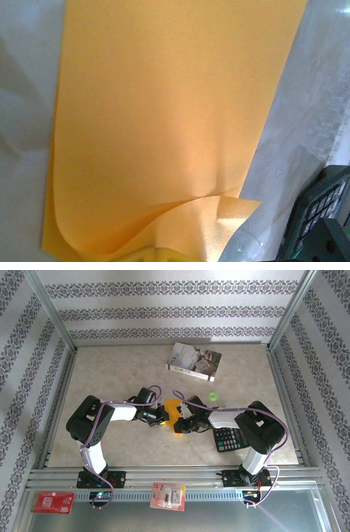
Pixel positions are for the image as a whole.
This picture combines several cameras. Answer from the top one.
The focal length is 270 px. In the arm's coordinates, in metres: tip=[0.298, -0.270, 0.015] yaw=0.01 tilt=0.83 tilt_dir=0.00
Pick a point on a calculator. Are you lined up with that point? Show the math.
Calculator: pixel (326, 202)
Spot straight below the gripper: (150, 257)
Offset right in the image: about 0.236 m
Offset up in the image: about -0.084 m (measured parallel to the ground, though from here the point appears above the landing spot)
Image right, in the arm's axes = (cos(yaw), sin(yaw)) = (cos(0.01), sin(0.01)) = (1.000, 0.010)
Image up, in the arm's axes = (-sin(yaw), cos(yaw)) = (-0.010, 1.000)
Move = offset right * image right + offset up * image up = 0.236 * (1.000, 0.010) + (-0.084) * (-0.010, 1.000) = (0.237, -0.082) m
Target = tip + move = (0.298, -0.270) + (0.237, -0.082) = (0.535, -0.352) m
Length of the move = sqrt(0.237^2 + (-0.082)^2) = 0.251 m
Lined up (within 0.02 m)? 0.251 >= 0.02, so no
